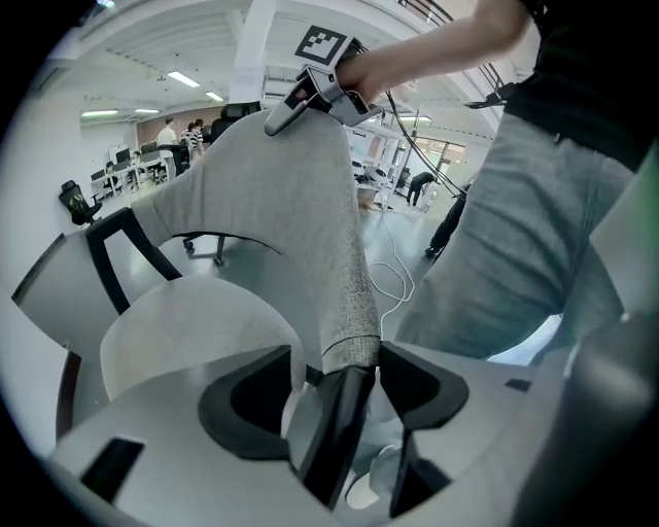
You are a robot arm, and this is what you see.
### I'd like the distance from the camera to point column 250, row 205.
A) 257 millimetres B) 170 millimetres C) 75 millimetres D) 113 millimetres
A)

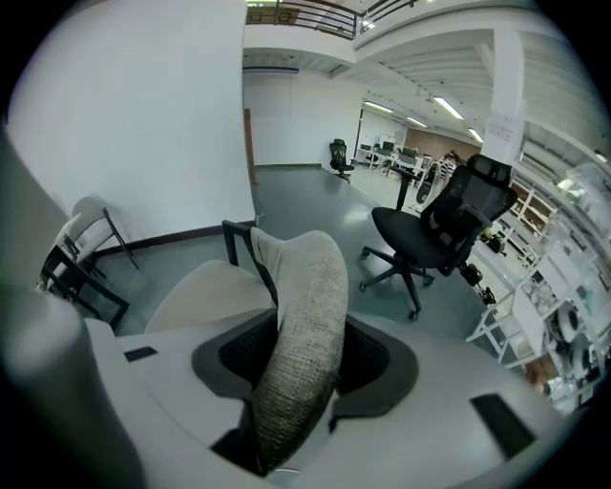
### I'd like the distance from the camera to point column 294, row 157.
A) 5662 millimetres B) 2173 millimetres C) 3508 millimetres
C)

